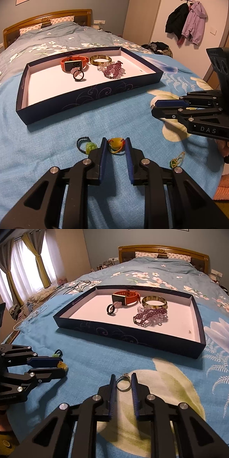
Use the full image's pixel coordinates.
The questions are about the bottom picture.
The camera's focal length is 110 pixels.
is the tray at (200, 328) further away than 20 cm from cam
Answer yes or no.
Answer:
No
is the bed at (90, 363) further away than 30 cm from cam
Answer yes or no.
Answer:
No
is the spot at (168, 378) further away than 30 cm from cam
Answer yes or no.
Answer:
No
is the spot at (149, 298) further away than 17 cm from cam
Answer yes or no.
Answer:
Yes
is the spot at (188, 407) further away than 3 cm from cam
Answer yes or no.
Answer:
Yes
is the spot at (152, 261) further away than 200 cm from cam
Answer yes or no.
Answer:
No
